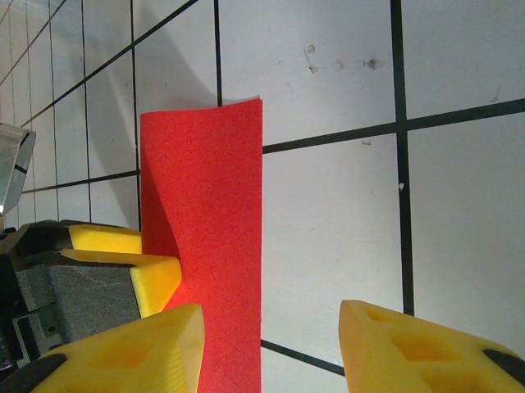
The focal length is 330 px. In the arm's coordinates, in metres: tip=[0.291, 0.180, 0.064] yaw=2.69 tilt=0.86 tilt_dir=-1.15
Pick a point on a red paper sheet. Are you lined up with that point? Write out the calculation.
Red paper sheet: at (201, 160)
Going straight down, the gripper lands at: (356, 286)
Gap right in the image ≈ -0.092 m
Gap up in the image ≈ 0.063 m
Image right, in the arm's axes = (cos(yaw), sin(yaw)) = (cos(2.69), sin(2.69)) = (-0.900, 0.436)
Image up, in the arm's axes = (-sin(yaw), cos(yaw)) = (-0.436, -0.900)
Move = gap right · image right + gap up · image up = -0.092 · (-0.900, 0.436) + 0.063 · (-0.436, -0.900) = (0.055, -0.097) m
New position = tip + move = (0.291, 0.180) + (0.055, -0.097) = (0.346, 0.083) m
Length of the move = √(0.055² + (-0.097)²) = 0.112 m
Lined up (within 0.02 m)? 0.112 ≥ 0.02, so no
